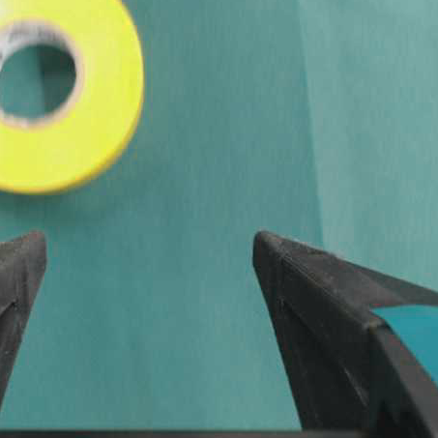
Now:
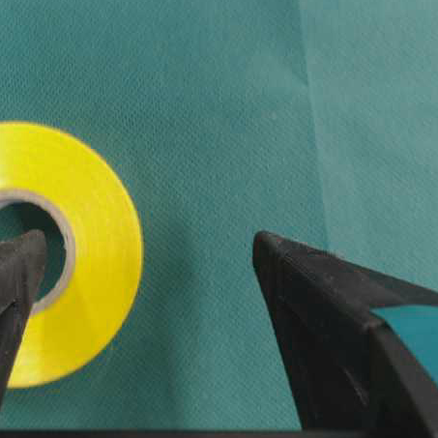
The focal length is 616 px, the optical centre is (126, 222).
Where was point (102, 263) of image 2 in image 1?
[108, 80]
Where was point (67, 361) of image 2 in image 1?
[76, 164]
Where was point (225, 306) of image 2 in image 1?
[214, 135]
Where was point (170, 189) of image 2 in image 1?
[168, 32]
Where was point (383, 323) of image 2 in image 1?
on the gripper
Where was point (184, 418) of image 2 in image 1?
[175, 231]
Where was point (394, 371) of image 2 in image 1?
on the gripper
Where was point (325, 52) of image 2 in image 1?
out of view
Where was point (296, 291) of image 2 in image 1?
on the gripper
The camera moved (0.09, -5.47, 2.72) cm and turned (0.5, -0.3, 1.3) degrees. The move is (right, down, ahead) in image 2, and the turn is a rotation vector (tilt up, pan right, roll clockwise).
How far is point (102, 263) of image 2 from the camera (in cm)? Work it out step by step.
Same point in image 1: (108, 80)
Lens distortion: small
Without the rotation = (108, 80) rotated by (-0.5, 0.3, -1.3) degrees = (108, 86)
Parallax in y = 86 − 263 = -177 px
Pixels from centre = 86 − 222 = -136 px
Depth = (focal length × move down − pixels from centre × move ahead) / parallax = (616 × (-5.47) − (-136) × 2.72) / (-177) = (-3369.52 − (-369.92)) / (-177) = -2999.6 / (-177) = 16.9 cm
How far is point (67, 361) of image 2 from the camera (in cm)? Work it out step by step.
Same point in image 1: (76, 164)
Lens distortion: small
Without the rotation = (76, 164) rotated by (-0.5, 0.3, -1.3) degrees = (78, 171)
Parallax in y = 171 − 361 = -190 px
Pixels from centre = 171 − 222 = -51 px
Depth = (focal length × move down − pixels from centre × move ahead) / parallax = (616 × (-5.47) − (-51) × 2.72) / (-190) = (-3369.52 − (-138.72)) / (-190) = -3230.8 / (-190) = 17.0 cm
